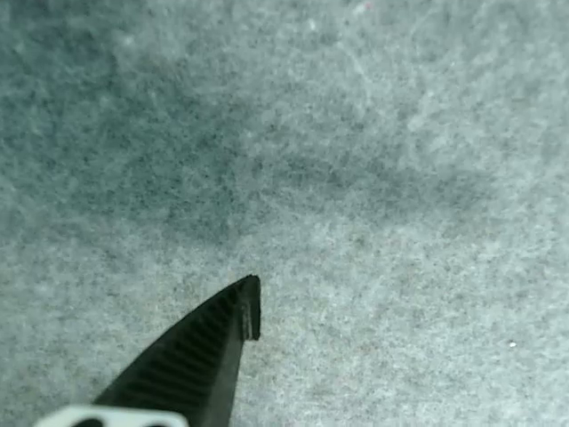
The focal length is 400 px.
Of the spot at (460, 89) and the spot at (324, 334), which sits deeper in the scene?
spot at (324, 334)
Next, the distance between the spot at (86, 100) and the spot at (460, 89). (Unit: metres) Round it.
0.11
How far does the camera sit from the spot at (284, 165) in metres? Round it.
0.13
Say how far the spot at (63, 110) is from the spot at (361, 94). (Unit: metres) Round it.
0.09
